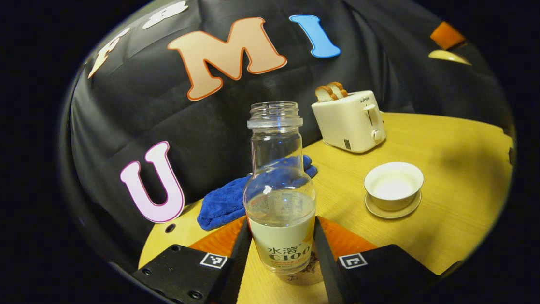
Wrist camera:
Find the distance between the folded blue cloth at x=231, y=200 and the camera. (Unit: inches) 13.8 inches
Estimate the distance between the camera and the cream two-slot toaster at x=349, y=121. (Unit: inches) 12.3 inches
I'd like to know the distance between the cream two-slot toaster at x=349, y=121 and the folded blue cloth at x=231, y=200. (Unit: inches) 13.7 inches
